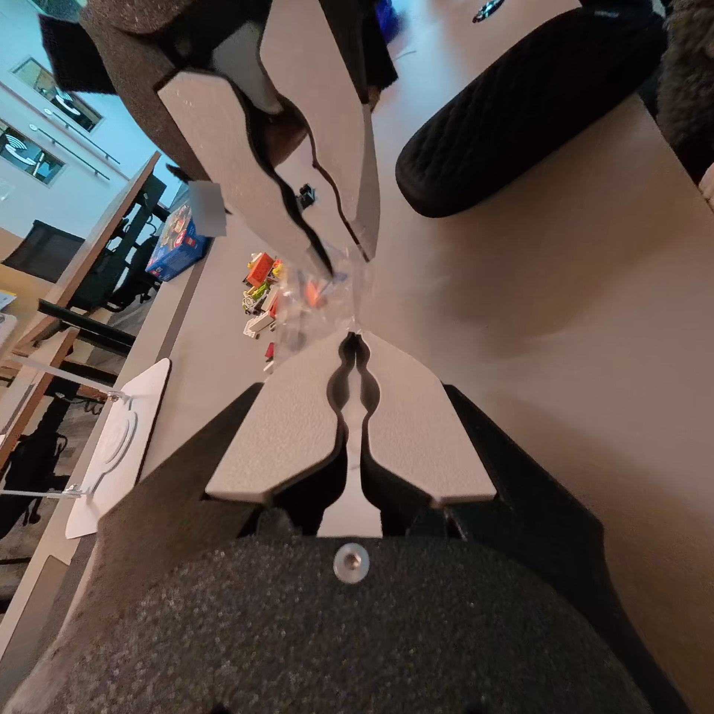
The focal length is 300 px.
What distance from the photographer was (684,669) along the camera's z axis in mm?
97

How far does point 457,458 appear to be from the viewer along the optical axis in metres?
0.072

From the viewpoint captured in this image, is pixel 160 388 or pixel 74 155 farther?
pixel 74 155

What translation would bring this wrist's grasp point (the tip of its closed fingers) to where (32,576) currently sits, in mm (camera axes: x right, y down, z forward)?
(-444, 311, 267)

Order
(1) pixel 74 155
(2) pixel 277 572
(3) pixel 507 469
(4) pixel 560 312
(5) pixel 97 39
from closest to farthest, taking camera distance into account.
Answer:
1. (2) pixel 277 572
2. (3) pixel 507 469
3. (5) pixel 97 39
4. (4) pixel 560 312
5. (1) pixel 74 155

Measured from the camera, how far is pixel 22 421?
118.1 centimetres

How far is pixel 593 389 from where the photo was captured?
0.142 m

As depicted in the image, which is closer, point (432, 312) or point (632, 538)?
point (632, 538)

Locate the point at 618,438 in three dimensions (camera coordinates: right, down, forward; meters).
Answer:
(0.114, 0.035, 0.130)

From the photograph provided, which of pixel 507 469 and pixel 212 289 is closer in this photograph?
pixel 507 469

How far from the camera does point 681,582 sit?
0.344 ft

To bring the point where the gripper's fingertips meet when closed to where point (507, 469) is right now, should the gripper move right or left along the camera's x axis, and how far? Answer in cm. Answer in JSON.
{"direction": "right", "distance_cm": 3.6}

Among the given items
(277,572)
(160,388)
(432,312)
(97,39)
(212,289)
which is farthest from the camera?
(212,289)

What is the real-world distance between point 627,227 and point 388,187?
0.709 ft

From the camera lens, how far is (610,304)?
15.3 centimetres

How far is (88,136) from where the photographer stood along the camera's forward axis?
4168mm

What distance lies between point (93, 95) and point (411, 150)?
6678mm

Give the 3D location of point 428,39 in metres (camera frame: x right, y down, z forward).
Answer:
(0.096, -0.428, 0.404)

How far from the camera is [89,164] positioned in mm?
4128

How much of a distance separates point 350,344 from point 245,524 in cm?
7.5

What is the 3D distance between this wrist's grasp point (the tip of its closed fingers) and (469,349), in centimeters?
8.3

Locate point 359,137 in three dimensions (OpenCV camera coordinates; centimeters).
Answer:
(0.1, -8.3, 11.2)

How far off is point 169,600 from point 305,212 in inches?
16.69

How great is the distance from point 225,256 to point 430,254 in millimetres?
395

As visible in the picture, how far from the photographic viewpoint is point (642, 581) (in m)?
0.110

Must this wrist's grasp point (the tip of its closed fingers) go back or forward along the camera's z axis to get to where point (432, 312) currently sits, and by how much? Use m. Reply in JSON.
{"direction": "forward", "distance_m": 0.070}

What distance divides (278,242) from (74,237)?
120.72 inches
